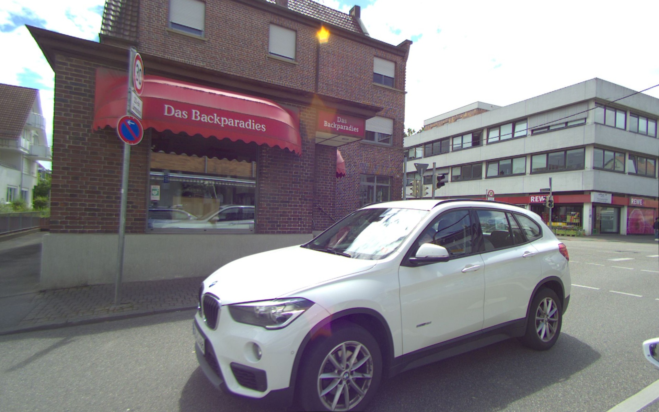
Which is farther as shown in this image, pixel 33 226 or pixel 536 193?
pixel 536 193

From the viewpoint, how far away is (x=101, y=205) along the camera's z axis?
6148 mm

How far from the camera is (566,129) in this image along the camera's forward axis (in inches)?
1135

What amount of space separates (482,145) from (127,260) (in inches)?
1480

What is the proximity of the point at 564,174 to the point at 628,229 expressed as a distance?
8.72 meters

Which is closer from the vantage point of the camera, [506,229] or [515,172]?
[506,229]

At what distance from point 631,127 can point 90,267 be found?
4543 centimetres

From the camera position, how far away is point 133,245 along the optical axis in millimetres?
6380

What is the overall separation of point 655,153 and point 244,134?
1605 inches

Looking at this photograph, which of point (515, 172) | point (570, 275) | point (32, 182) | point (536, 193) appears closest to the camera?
point (570, 275)

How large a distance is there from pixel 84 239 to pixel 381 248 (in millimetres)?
5508

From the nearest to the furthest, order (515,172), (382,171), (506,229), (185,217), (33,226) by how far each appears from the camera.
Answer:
(506,229), (185,217), (382,171), (33,226), (515,172)

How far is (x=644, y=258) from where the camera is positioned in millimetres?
11544

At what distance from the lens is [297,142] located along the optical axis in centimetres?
721

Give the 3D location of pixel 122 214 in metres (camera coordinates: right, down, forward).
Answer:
(-3.85, 0.10, 6.21)

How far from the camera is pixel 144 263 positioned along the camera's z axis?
6445 mm

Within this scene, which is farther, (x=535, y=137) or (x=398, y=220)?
(x=535, y=137)

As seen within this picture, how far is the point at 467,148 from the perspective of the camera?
39.0 metres

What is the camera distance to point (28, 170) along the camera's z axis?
117 ft

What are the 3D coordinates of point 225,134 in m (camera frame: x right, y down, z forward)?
(-2.33, -1.54, 7.36)

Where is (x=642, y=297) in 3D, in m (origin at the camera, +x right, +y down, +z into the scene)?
(5.54, 1.53, 6.02)

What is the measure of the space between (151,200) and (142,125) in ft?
5.71

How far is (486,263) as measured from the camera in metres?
3.22
